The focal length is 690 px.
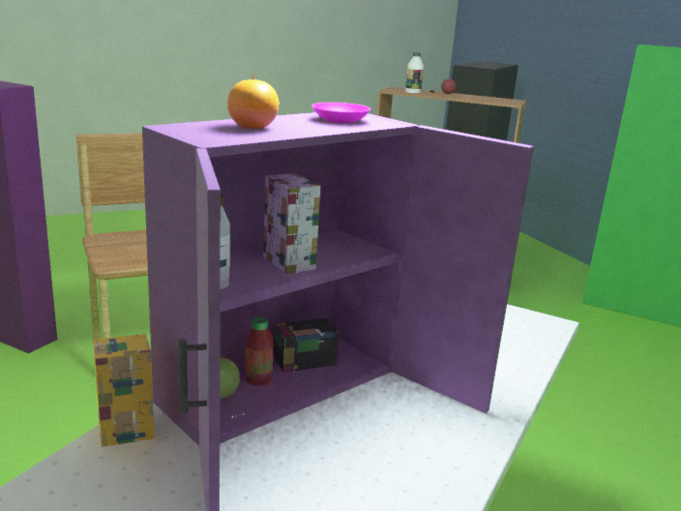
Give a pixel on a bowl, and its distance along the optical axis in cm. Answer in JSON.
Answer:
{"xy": [340, 115], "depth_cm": 118.6}

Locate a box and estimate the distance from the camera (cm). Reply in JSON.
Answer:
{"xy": [291, 222], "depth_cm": 116.1}

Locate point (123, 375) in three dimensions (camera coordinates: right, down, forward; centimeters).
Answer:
(-34.8, 19.3, 108.9)

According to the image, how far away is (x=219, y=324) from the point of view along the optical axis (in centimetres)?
82.1

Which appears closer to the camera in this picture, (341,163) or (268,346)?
(268,346)

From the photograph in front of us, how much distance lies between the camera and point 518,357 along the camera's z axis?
1.514 m

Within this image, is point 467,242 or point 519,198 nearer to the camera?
point 519,198

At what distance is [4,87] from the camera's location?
2357 millimetres

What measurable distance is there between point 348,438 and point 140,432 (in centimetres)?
35.3

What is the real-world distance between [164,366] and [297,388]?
0.859 feet

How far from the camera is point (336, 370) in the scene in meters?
1.381

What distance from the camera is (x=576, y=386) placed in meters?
2.733

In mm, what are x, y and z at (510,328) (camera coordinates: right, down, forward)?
(405, 175, 1650)

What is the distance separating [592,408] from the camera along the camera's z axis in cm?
258.7

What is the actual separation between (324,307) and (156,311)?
0.424 m

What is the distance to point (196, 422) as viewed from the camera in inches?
44.50

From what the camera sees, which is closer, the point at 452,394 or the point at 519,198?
the point at 519,198

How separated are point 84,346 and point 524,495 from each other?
176.8 centimetres

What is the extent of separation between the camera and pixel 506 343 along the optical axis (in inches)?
62.06
